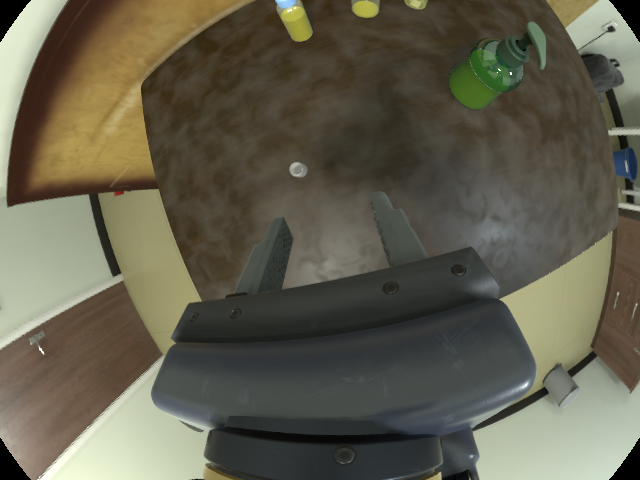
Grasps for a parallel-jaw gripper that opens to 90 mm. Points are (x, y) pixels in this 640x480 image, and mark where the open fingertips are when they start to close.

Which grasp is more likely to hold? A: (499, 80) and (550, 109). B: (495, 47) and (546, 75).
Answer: B

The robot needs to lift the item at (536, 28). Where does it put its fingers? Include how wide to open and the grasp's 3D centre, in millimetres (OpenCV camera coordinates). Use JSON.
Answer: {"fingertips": [[501, 43], [536, 65]], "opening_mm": 42, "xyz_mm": [177, -164, 92]}

